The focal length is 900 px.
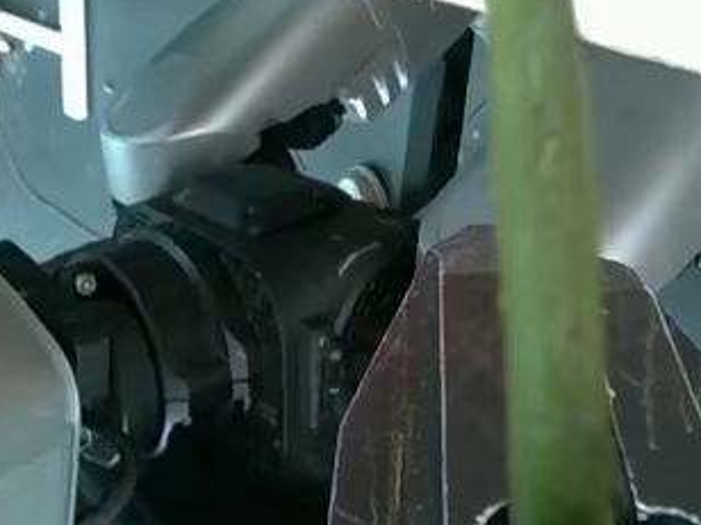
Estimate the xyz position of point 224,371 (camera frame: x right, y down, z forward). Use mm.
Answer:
(-43, 37, 318)

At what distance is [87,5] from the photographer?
4.815 ft

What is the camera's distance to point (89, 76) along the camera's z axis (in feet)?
4.939

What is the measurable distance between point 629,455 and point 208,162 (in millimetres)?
392

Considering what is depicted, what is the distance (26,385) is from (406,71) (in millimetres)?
367

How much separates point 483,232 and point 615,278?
1.3 centimetres

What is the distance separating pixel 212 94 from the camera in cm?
44.4

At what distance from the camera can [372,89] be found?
536 millimetres

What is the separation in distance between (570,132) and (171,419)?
262 millimetres

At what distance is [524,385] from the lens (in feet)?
0.209

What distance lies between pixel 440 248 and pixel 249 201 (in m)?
0.275

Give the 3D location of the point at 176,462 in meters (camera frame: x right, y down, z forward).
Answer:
(-0.058, 0.068, 0.316)

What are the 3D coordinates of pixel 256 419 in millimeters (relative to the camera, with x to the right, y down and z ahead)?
(-33, 55, 327)

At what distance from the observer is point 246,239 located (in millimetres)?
333

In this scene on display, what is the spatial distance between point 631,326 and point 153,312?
256mm

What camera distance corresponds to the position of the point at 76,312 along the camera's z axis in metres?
0.300

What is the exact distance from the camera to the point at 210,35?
1.554 ft

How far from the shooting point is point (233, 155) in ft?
1.463
